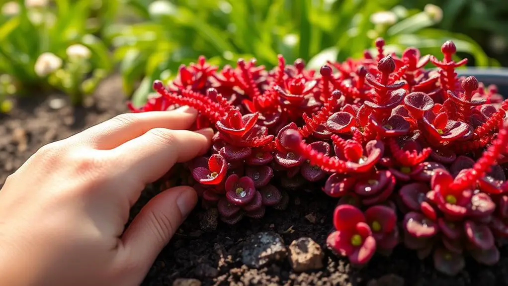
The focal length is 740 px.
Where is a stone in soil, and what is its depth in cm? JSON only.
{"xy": [263, 249], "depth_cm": 43.4}
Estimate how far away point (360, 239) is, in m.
0.406
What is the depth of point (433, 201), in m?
0.406
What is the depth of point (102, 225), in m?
0.421
